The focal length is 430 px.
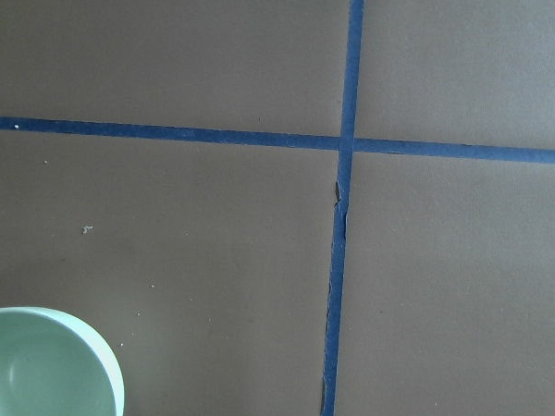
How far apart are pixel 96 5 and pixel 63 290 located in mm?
220

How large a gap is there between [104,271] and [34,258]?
5.5 centimetres

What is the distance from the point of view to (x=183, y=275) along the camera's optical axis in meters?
0.326

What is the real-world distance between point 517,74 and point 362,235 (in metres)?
0.166

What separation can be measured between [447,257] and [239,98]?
0.198 metres

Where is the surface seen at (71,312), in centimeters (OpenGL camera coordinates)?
(-16.0, -8.2, -33.0)

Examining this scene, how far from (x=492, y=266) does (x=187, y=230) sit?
0.762 feet

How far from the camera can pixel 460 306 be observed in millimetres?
324

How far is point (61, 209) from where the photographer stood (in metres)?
0.327

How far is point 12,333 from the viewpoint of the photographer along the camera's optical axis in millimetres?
309

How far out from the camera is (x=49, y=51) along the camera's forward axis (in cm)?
32.5

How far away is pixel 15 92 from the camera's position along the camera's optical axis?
32.6 centimetres

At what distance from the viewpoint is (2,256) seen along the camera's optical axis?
0.329 meters

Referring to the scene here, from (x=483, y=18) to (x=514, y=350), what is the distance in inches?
9.88

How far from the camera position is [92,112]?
32.5 cm

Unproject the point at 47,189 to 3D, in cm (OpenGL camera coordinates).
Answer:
(-17.7, 1.4, -32.7)

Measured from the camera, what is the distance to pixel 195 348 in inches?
12.89

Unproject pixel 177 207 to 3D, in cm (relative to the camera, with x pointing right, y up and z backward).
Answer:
(-7.7, 0.0, -32.6)
